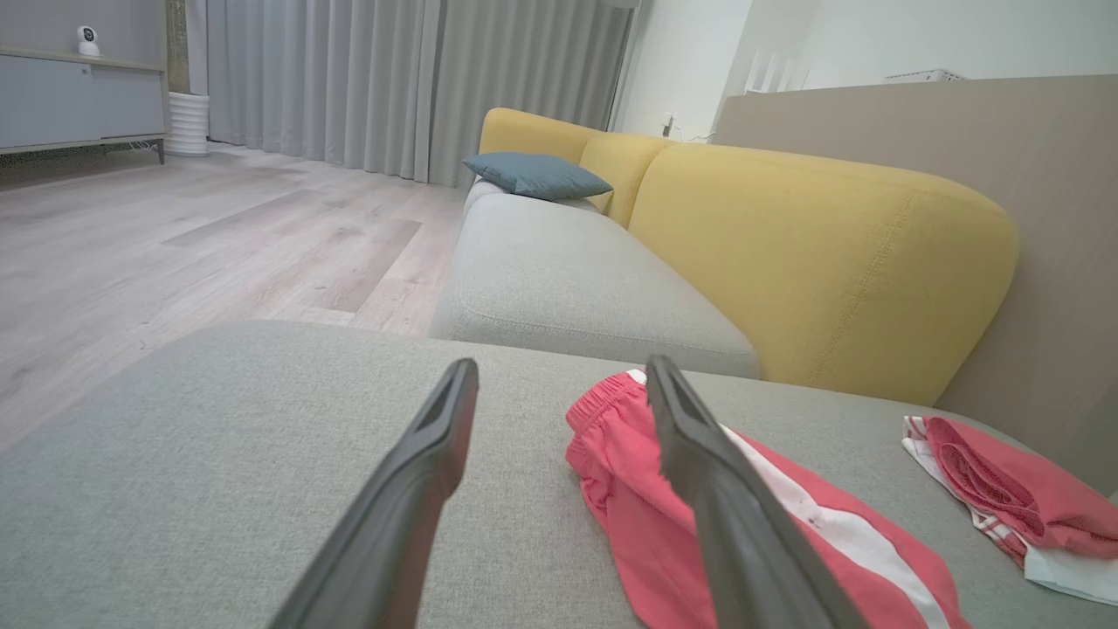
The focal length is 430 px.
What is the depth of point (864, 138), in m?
1.029
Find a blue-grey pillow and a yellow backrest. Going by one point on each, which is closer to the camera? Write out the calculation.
Blue-grey pillow: at (545, 177), depth ~ 166.3 cm
Yellow backrest: at (848, 256), depth ~ 65.3 cm
Comparison: 65.3 < 166.3
Closer to the camera: yellow backrest
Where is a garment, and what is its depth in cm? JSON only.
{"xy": [891, 573], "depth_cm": 20.7}
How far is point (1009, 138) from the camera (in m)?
0.711
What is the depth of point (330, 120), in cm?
323.5
